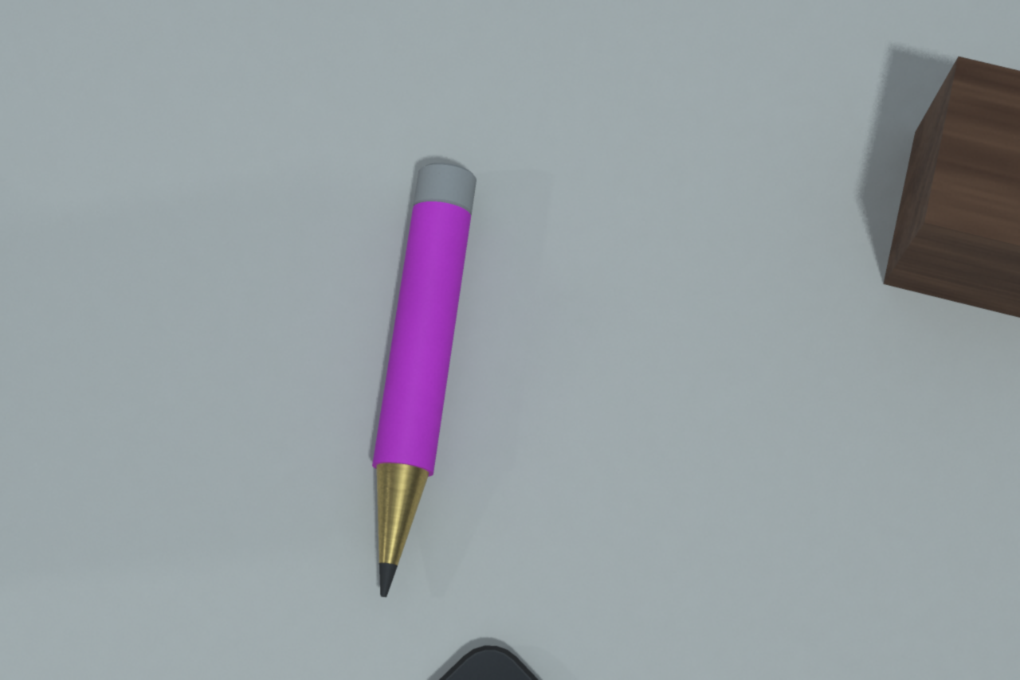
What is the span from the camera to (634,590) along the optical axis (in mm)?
497

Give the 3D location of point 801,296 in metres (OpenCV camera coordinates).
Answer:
(0.092, -0.014, 0.525)

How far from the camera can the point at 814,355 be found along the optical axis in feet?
1.702

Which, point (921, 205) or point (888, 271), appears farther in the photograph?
point (888, 271)

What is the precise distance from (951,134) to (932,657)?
0.506 feet

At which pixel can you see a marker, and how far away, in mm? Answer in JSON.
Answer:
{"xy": [420, 353], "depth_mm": 499}

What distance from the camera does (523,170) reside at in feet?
1.761

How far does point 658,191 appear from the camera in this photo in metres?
0.535

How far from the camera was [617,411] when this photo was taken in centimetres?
51.3

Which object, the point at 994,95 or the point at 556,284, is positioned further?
the point at 556,284

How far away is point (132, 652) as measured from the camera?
1.613 ft

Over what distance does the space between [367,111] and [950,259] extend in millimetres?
191

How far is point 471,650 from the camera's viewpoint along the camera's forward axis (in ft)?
1.592

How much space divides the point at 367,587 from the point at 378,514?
2.3 cm

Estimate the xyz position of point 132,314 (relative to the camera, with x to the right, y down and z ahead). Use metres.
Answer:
(-0.119, -0.008, 0.522)

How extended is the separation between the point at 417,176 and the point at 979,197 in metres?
0.171

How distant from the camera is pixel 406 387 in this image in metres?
0.496
